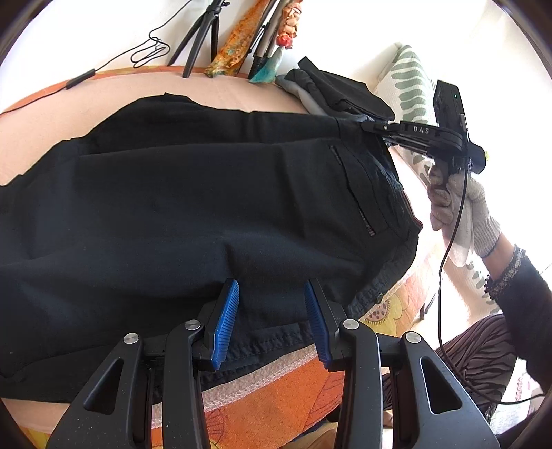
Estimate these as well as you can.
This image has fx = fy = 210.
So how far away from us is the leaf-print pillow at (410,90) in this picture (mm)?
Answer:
492
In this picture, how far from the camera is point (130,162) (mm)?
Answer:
130
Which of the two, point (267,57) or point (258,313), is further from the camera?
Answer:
point (267,57)
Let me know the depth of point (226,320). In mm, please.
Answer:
84
